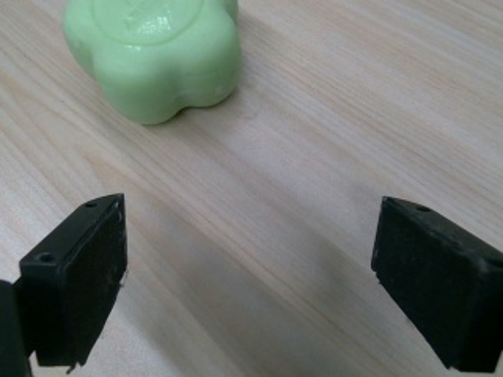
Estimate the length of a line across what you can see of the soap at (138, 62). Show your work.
Real size ≈ 5.8 cm
Edge pixels: (77, 62), (239, 62)
Size in pixels = 239 − 77 = 162 px
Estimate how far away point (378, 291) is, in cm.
11.5
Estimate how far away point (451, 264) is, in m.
0.067
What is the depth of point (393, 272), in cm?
8.5
